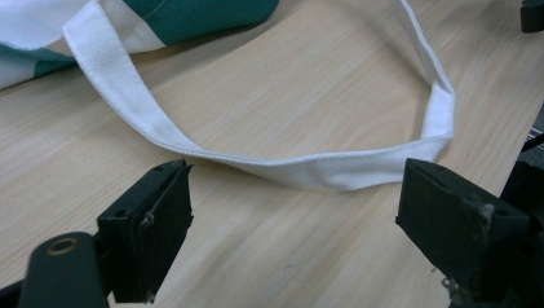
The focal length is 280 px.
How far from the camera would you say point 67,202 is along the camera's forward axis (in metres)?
0.136

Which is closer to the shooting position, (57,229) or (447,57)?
(57,229)

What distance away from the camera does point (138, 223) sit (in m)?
0.066

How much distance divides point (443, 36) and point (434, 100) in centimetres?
9.0

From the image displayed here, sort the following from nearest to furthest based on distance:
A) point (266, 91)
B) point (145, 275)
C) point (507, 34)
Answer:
point (145, 275)
point (266, 91)
point (507, 34)

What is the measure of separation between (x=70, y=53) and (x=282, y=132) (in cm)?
12.9

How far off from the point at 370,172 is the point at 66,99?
0.187 metres

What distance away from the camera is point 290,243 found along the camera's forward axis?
0.129 metres

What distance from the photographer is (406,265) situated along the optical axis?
12.6 centimetres

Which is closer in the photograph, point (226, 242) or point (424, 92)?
point (226, 242)

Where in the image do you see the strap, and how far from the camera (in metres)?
(309, 170), 0.139 metres

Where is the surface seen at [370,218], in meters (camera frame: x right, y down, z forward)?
(0.049, 0.032, 0.138)

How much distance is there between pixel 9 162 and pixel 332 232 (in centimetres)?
17.1

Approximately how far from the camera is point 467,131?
0.174 m

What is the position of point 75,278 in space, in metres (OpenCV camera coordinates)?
(-0.037, 0.023, 0.052)

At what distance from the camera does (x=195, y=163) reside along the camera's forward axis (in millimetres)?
152

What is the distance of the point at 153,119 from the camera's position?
144mm

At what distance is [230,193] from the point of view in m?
0.143
